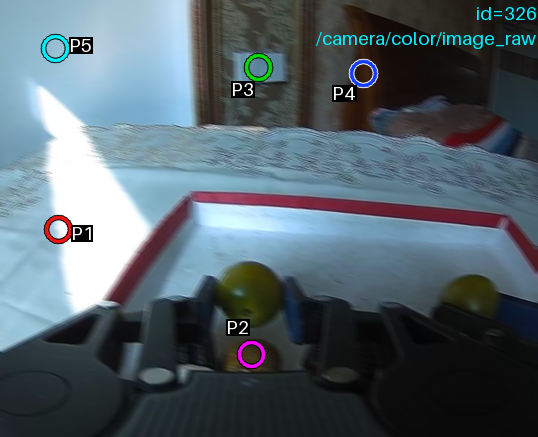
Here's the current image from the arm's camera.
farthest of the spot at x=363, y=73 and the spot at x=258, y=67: the spot at x=363, y=73
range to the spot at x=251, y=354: 14.3 cm
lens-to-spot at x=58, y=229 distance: 26.7 cm
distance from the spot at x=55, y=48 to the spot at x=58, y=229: 57.7 cm
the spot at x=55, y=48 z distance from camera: 53.8 cm
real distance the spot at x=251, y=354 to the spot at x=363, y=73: 113.2 cm
